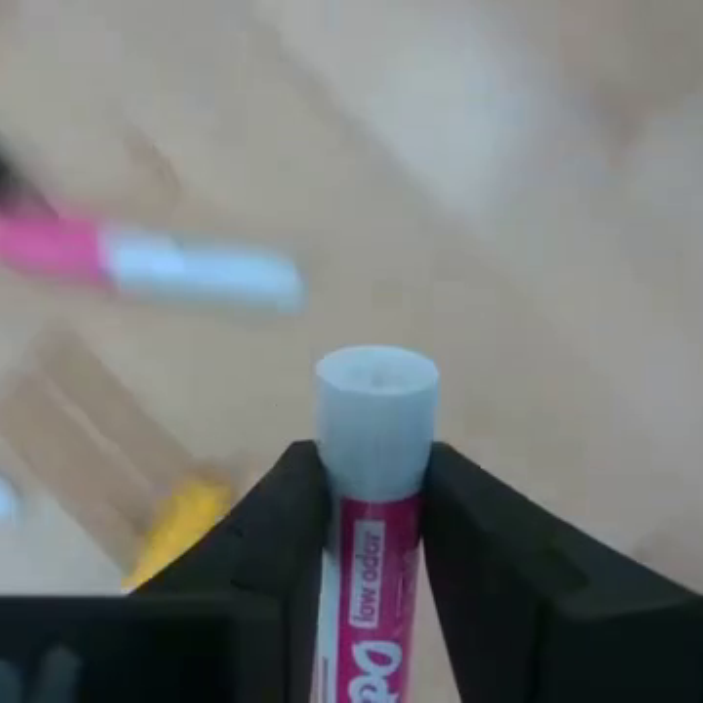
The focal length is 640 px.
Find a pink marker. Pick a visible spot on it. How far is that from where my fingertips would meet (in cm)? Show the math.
Where the fingertips would meet: at (372, 462), depth ≈ 10.9 cm
Pink marker: at (106, 252), depth ≈ 17.6 cm
Forward = object depth - fingertip depth = 17.6 - 10.9 = 6.7 cm
Right of the fingertips ≈ -6.7 cm
Down from the fingertips ≈ -4.7 cm
Straight-line distance = √(forward² + right² + down²) = √(6.7² + (-6.7)² + (-4.7)²) = 10.6 cm
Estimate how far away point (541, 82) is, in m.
0.163
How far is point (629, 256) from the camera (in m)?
0.163
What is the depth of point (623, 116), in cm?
16.1
